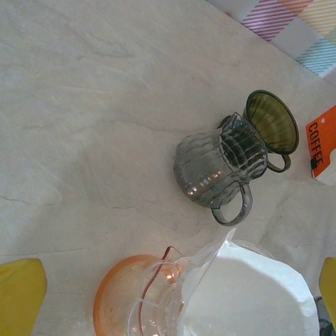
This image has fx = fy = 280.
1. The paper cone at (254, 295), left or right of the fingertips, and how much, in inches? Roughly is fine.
right by 2 in
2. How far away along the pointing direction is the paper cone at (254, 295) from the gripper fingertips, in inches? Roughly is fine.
about 3 in
